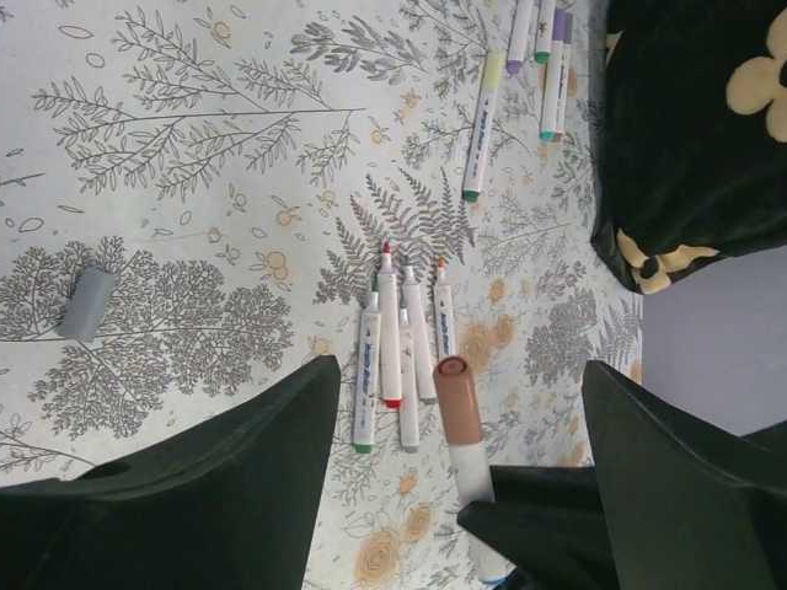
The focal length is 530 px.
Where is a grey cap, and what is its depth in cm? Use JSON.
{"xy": [86, 310], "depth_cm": 22.0}
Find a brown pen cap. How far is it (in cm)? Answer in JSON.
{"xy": [451, 375], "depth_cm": 16.1}
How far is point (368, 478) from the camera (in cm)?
35.9
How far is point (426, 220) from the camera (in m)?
0.384
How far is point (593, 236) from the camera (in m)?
0.594
